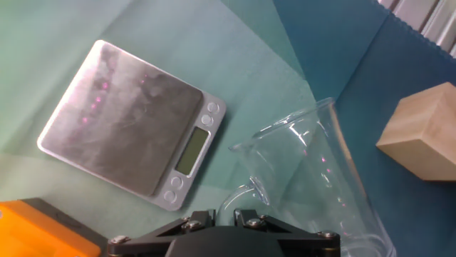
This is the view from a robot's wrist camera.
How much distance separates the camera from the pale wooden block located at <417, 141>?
26.5 cm

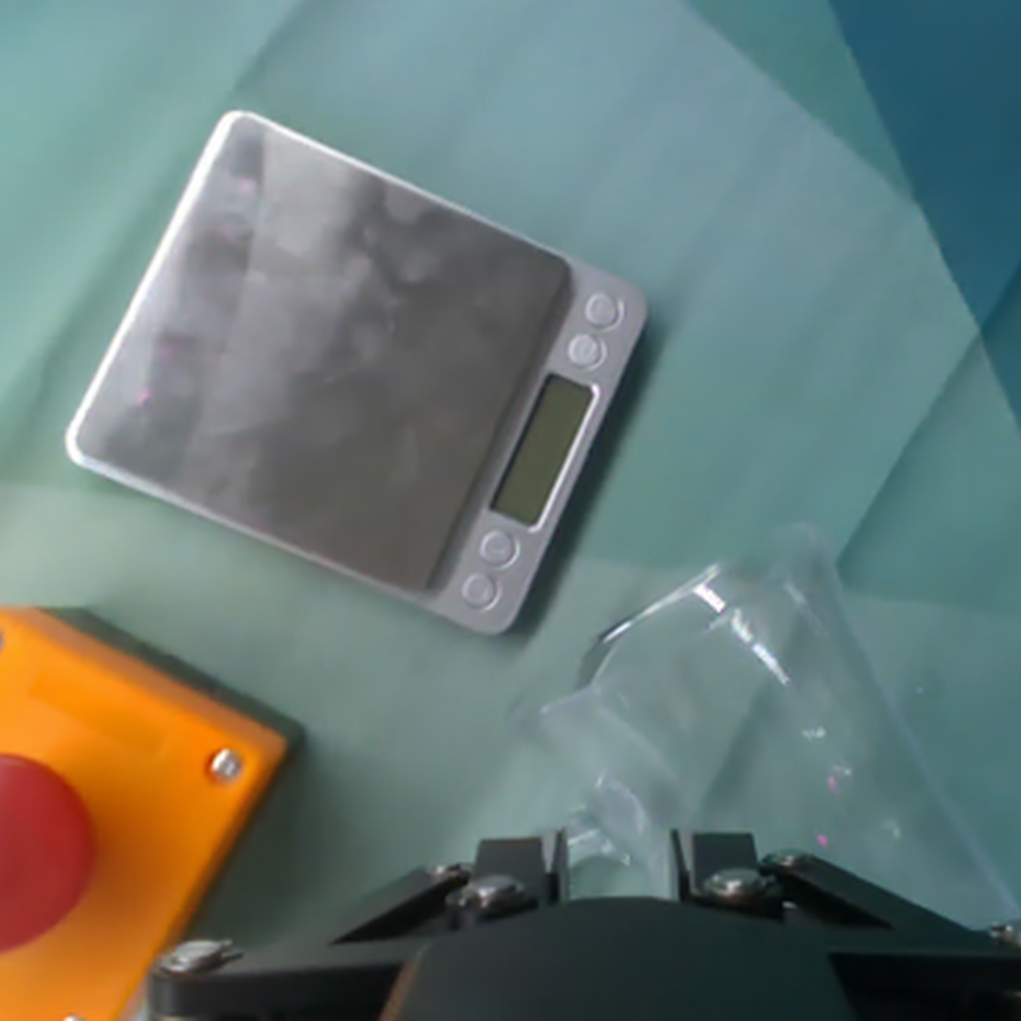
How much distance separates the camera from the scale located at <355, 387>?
33.7 cm

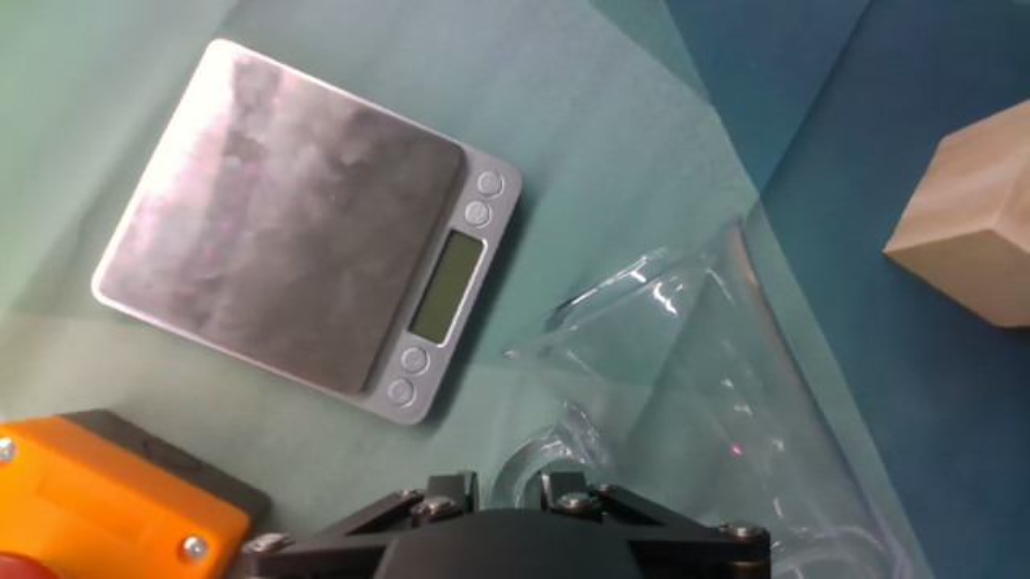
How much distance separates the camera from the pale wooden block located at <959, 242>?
26.1 cm

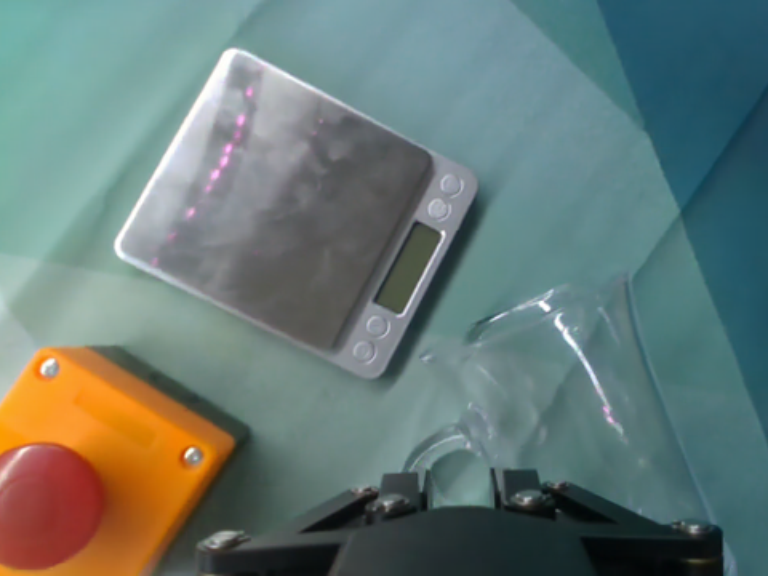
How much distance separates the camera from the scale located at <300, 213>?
31.1 cm

